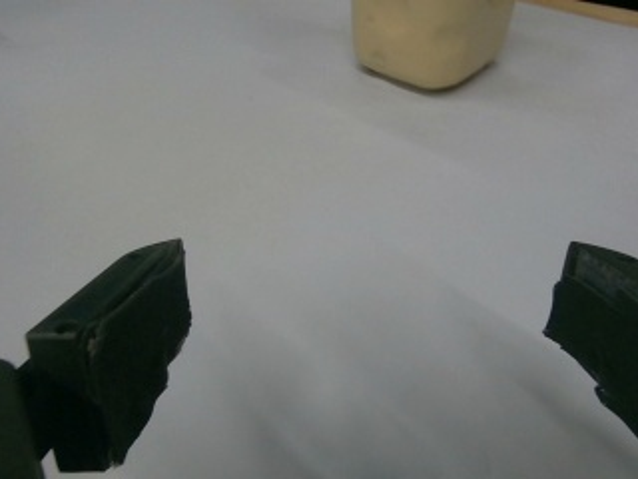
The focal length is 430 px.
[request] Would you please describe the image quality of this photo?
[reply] The photo is rather soft and slightly blurry, with dim, muted lighting.
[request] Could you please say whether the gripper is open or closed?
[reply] The gripper is open, with its two fingers spread well apart.
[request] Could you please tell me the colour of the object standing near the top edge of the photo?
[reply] The object near the top edge is a pale yellow or cream colour.
[request] Less than 5 in from the camera: is that where point column 509, row 122 is? Yes or no?
[reply] no
